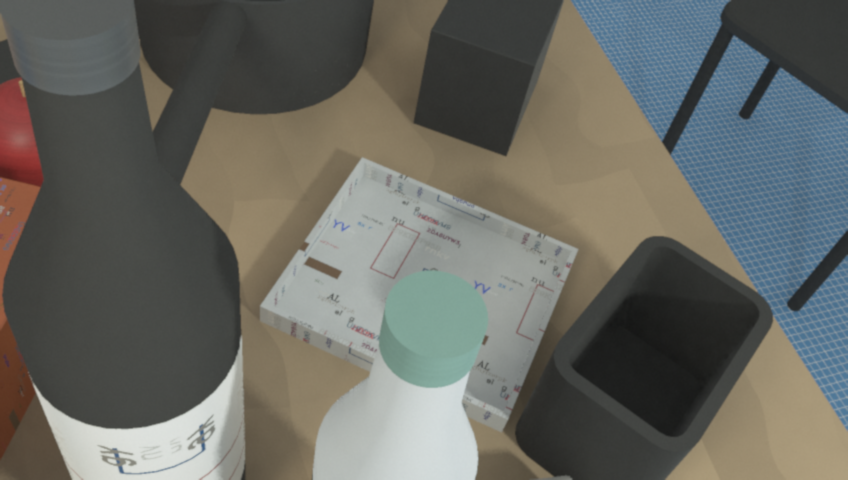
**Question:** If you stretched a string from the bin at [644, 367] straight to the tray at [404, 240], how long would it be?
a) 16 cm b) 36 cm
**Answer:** a) 16 cm

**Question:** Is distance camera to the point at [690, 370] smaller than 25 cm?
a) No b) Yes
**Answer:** a) No

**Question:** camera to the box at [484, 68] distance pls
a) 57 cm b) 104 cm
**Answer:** a) 57 cm

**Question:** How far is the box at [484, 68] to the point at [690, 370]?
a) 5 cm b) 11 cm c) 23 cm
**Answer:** c) 23 cm

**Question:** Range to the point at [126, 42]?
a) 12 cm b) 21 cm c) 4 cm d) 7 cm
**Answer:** b) 21 cm

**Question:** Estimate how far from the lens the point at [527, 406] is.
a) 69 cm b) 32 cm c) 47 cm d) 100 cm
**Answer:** c) 47 cm

